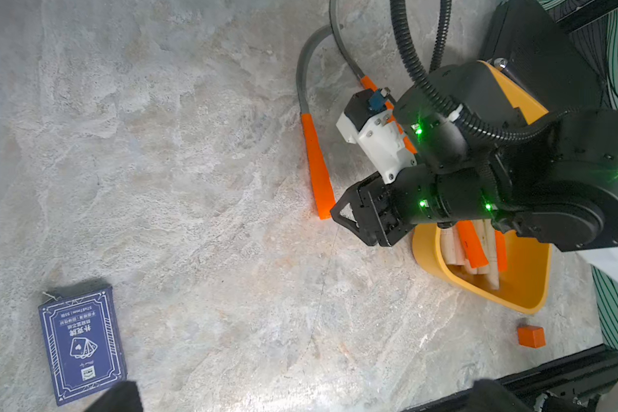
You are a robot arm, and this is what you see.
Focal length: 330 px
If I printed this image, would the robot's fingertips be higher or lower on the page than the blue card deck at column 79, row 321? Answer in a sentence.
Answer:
The robot's fingertips are lower in the image.
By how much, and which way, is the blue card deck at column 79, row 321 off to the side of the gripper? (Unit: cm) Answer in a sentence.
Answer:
Seen from the wrist camera, the blue card deck at column 79, row 321 is offset from the fingertips by 22.0 centimeters left.
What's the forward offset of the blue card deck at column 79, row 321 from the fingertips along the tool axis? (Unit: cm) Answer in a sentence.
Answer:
Looking down the gripper's axis, the fingertips are behind the blue card deck at column 79, row 321 by 18.2 centimeters.
